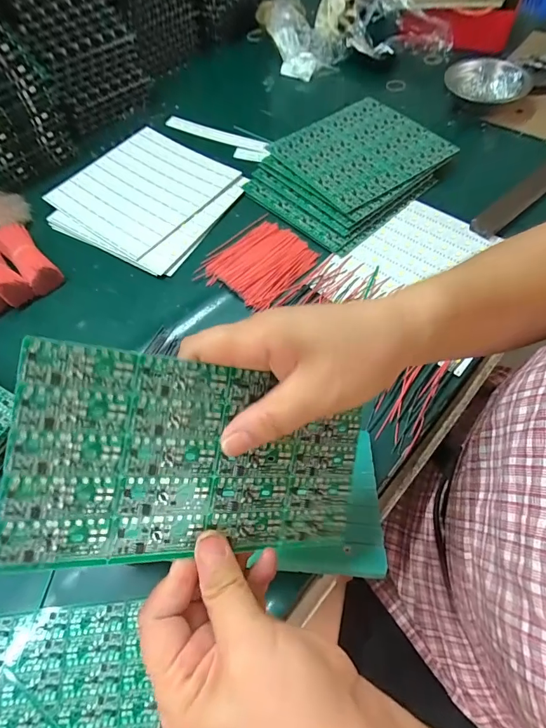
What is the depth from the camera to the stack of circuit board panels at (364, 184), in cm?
57.6
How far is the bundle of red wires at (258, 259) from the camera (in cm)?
51.4
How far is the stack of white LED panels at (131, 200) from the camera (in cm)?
58.7
